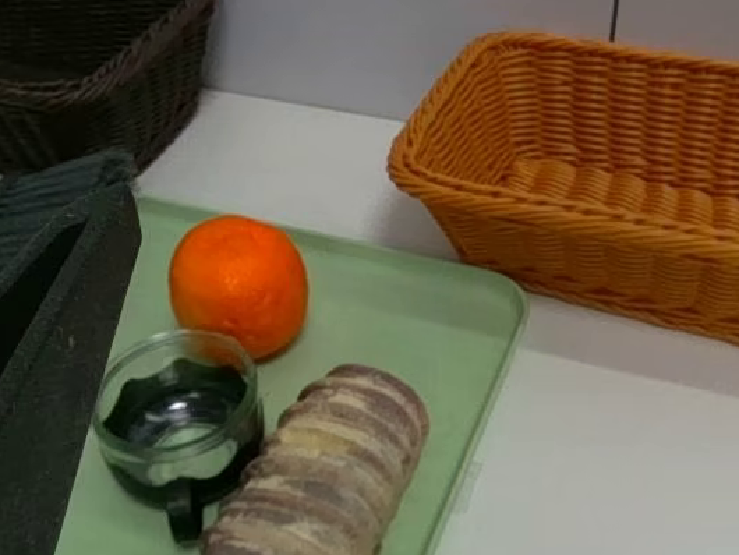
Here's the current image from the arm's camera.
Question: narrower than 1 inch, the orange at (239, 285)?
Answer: no

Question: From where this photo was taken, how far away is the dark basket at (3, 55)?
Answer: 75.5 centimeters

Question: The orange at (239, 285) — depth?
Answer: 44.7 centimeters

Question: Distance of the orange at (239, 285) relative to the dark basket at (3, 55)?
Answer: 43.9 centimeters

